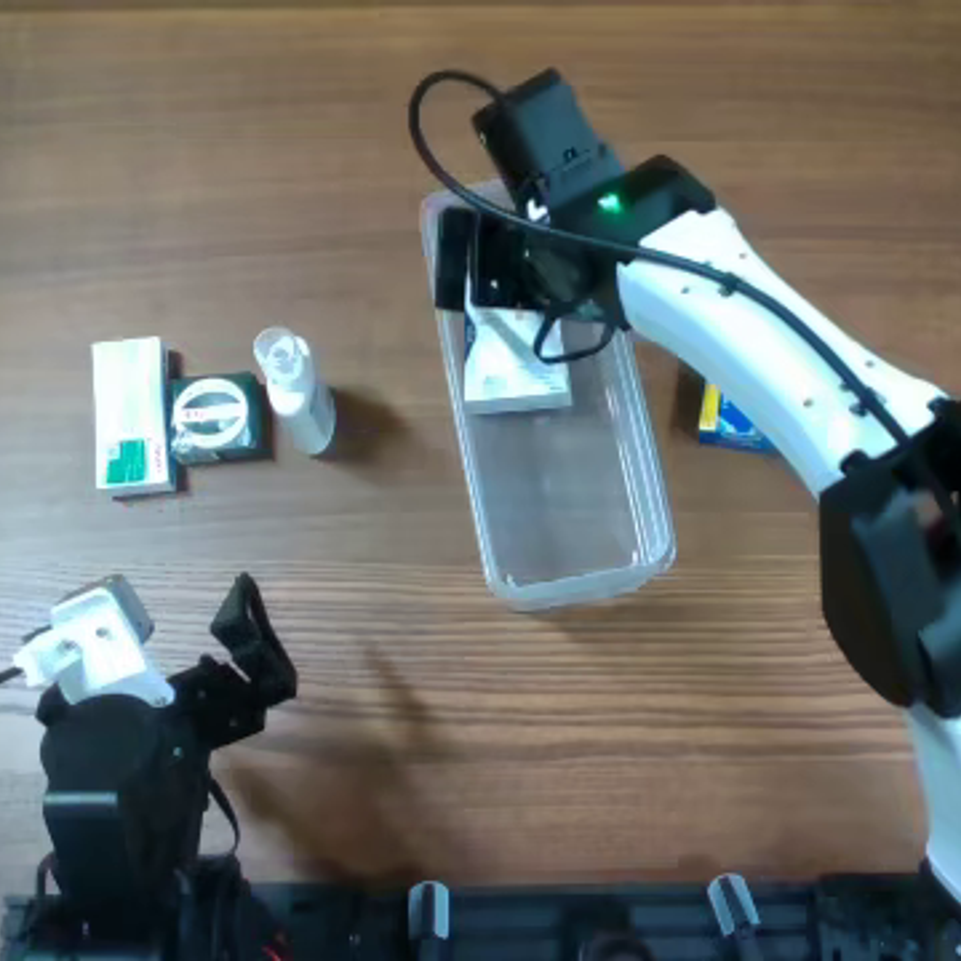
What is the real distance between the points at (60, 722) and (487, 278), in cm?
37.2
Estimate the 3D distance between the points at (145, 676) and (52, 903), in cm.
14.2
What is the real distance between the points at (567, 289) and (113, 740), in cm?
32.4
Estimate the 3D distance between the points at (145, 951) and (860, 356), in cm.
43.6
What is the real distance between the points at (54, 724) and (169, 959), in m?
0.128
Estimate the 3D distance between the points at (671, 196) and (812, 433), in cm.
16.7
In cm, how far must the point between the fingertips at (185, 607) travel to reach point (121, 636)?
4.7
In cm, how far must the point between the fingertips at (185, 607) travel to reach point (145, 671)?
8.3
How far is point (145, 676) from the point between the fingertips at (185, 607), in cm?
8.6
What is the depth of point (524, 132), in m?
0.668
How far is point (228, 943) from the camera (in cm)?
69.8
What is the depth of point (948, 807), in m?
0.631
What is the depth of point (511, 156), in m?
0.694
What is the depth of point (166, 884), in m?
0.614
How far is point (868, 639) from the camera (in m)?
0.539
